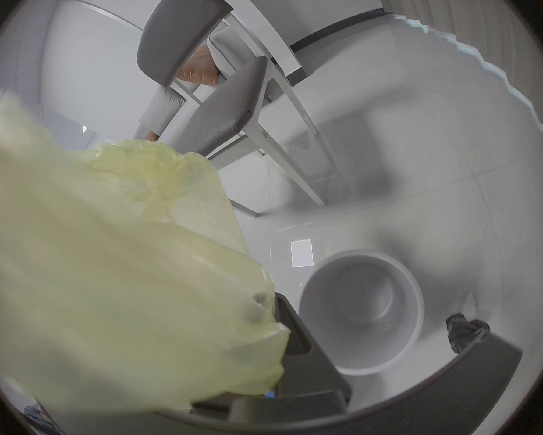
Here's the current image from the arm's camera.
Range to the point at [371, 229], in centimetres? 44.9 cm
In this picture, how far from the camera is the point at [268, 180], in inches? 31.1 in
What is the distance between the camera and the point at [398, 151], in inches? 17.6 in
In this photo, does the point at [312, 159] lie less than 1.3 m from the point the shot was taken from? yes
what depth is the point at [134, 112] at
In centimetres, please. 142.6 cm
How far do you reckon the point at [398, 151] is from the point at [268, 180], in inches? 23.0 in
